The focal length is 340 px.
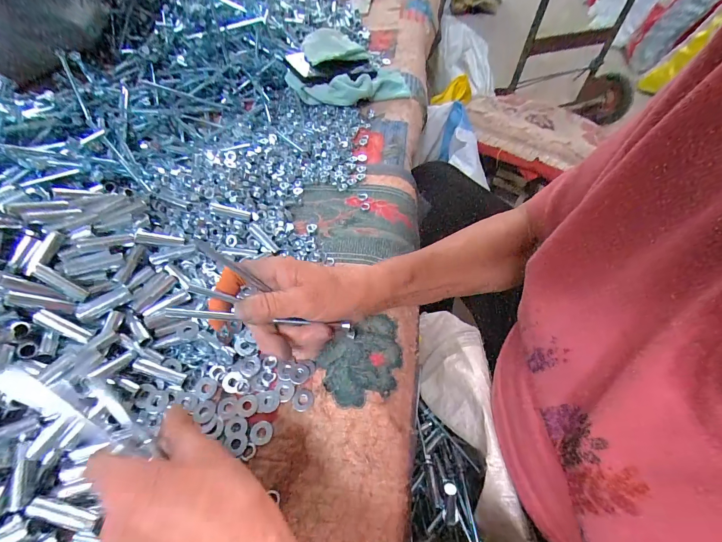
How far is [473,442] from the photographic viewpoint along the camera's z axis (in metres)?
0.423

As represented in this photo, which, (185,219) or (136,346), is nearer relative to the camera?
(136,346)

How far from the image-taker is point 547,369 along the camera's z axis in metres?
0.275

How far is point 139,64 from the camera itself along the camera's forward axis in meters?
0.531

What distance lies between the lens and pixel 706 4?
5.076 feet

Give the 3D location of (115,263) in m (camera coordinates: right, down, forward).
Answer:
(-0.223, -0.007, 0.307)

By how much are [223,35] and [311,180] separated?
13.05 inches

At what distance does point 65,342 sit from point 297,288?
7.61 inches

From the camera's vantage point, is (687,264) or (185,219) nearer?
(687,264)

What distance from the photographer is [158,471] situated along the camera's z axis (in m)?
0.196

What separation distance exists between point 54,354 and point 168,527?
0.177 meters

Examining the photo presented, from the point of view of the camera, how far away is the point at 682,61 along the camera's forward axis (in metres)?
1.380

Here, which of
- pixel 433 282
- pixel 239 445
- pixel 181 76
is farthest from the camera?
pixel 181 76

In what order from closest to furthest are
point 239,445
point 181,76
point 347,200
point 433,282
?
point 239,445
point 433,282
point 347,200
point 181,76

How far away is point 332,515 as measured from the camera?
9.59 inches

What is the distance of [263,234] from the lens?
385 mm

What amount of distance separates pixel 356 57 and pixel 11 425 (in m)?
0.654

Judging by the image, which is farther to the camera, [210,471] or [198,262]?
[198,262]

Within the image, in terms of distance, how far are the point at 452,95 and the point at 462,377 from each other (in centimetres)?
92.7

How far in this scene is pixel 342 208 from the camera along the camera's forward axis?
435mm

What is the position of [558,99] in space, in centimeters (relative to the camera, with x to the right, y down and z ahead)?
(82.7, -71.7, 141.0)

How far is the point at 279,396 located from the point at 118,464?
12.3cm

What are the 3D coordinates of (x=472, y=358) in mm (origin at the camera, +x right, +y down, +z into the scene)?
(141, 110, 425)
